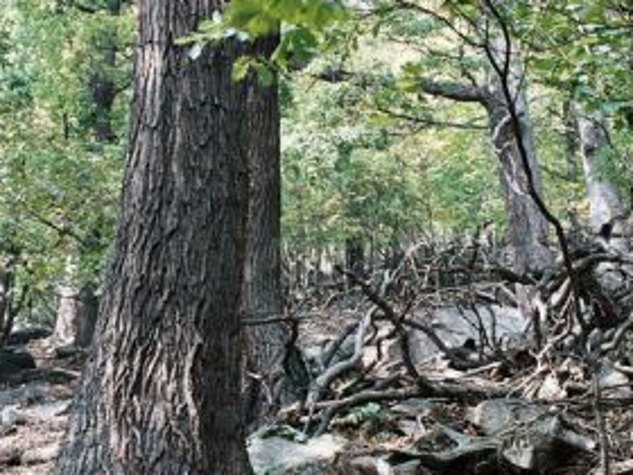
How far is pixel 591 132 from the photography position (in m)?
12.8

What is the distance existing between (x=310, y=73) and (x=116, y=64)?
9.69m

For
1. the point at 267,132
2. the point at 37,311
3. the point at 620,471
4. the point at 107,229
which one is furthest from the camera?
the point at 37,311

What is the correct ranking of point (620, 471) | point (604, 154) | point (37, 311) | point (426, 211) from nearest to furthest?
1. point (620, 471)
2. point (604, 154)
3. point (426, 211)
4. point (37, 311)

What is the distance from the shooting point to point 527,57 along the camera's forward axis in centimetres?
425

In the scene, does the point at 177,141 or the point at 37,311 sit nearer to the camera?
the point at 177,141

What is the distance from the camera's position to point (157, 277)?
5.12 meters

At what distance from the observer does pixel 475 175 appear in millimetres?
23077

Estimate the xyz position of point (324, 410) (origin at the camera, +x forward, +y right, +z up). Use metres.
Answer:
(7.16, 0.06, -1.34)

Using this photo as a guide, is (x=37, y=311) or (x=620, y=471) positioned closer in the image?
(x=620, y=471)

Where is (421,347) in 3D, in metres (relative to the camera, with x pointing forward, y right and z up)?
(9.87, 1.13, -1.18)

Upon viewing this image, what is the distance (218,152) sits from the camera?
5.28m

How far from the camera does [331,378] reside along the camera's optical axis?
7.77m

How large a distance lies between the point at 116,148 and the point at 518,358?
8778mm

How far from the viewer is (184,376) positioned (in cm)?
504

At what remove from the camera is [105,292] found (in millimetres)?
5290

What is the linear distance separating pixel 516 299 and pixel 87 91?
12951mm

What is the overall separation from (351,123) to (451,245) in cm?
589

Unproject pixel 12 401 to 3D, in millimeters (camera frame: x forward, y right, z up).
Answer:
(13646, -4280, -2351)

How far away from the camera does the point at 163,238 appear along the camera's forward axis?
515cm

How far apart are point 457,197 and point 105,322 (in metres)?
18.9

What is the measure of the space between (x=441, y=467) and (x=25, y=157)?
10.8 m
